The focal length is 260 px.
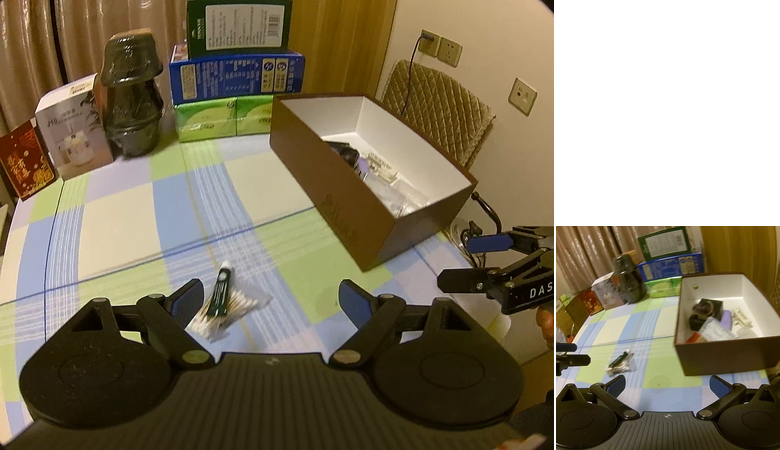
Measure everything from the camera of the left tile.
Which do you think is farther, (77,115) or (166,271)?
(77,115)

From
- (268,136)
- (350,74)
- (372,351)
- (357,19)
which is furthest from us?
(350,74)

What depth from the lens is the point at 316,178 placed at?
1.346 feet

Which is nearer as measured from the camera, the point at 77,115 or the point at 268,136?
the point at 77,115

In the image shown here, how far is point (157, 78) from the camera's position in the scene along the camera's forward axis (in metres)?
0.475

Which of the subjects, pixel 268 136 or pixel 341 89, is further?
pixel 341 89

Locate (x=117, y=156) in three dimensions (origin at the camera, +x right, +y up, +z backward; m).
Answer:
(-0.352, 0.146, -0.498)

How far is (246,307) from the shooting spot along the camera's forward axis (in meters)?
0.300

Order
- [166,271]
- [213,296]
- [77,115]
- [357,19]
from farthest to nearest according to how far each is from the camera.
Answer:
[357,19], [77,115], [166,271], [213,296]

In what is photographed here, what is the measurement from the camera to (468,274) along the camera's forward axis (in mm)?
148

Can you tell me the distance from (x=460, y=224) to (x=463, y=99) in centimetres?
40.5

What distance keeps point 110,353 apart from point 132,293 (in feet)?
0.987

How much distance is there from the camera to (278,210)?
0.430m

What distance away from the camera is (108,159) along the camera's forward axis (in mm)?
471

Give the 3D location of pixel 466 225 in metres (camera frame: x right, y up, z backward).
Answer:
(0.605, -0.015, -0.639)

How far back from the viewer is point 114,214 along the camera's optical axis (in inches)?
15.48

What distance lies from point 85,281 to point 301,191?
398 mm

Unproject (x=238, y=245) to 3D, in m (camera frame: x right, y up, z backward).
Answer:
(-0.050, -0.037, -0.378)

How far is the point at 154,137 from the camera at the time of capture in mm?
502

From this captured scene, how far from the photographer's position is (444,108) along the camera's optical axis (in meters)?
0.657

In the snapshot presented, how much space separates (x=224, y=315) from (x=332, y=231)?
220 mm

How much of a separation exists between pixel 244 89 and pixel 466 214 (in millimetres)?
819

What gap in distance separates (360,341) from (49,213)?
568mm
